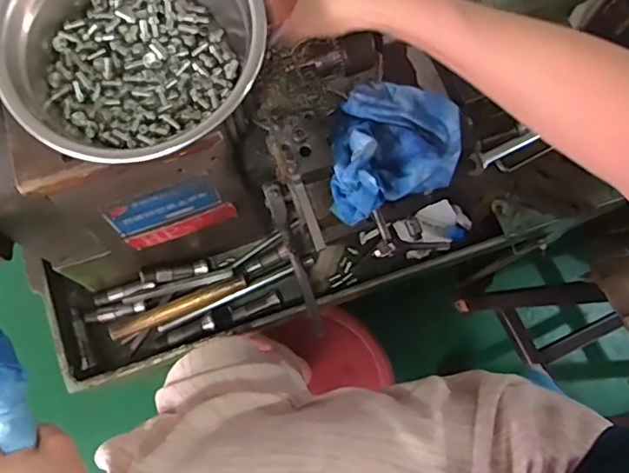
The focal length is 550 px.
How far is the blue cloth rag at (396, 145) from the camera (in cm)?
44.4
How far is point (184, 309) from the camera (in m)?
0.623
